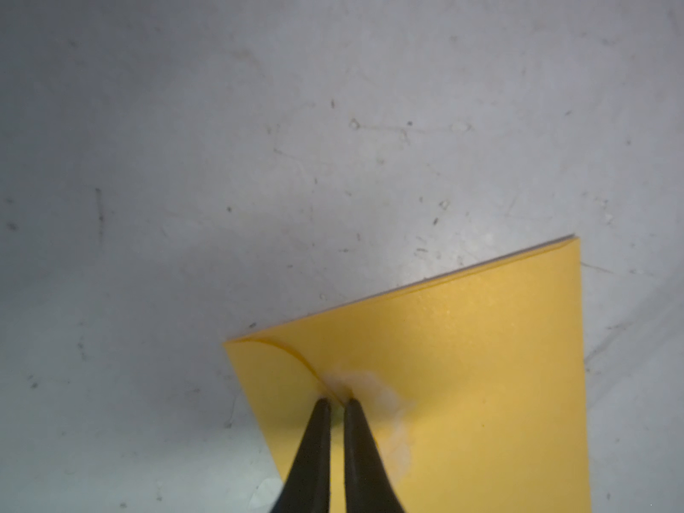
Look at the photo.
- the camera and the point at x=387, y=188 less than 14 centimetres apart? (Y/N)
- Y
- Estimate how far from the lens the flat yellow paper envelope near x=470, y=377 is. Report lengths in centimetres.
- Around 9.7 centimetres.
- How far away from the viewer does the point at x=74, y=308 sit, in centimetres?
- The camera is 8.2 centimetres from the point at x=74, y=308.
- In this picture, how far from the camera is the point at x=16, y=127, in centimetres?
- Estimated at 6.8 centimetres.
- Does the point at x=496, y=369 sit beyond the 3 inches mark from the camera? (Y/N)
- Y
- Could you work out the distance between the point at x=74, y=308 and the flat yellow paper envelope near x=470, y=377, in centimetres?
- Around 12.3 centimetres, point to point.
